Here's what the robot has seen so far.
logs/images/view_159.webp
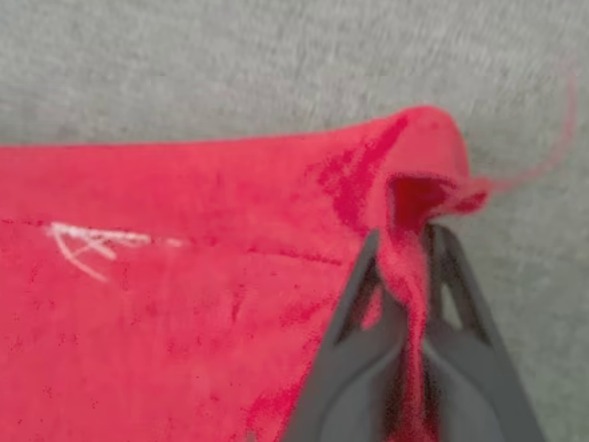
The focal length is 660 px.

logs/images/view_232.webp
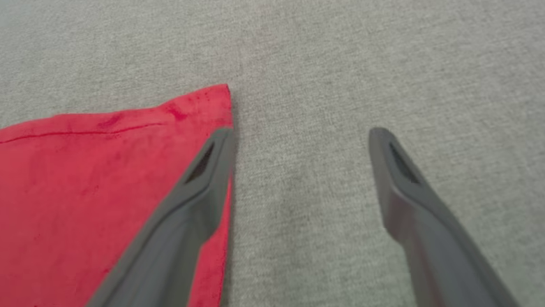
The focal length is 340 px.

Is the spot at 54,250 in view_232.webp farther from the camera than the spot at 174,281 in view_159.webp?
Yes
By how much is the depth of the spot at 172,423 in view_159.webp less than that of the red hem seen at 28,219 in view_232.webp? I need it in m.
0.041 m
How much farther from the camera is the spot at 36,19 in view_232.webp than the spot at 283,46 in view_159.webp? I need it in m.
0.146 m
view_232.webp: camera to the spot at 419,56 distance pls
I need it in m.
~0.168 m
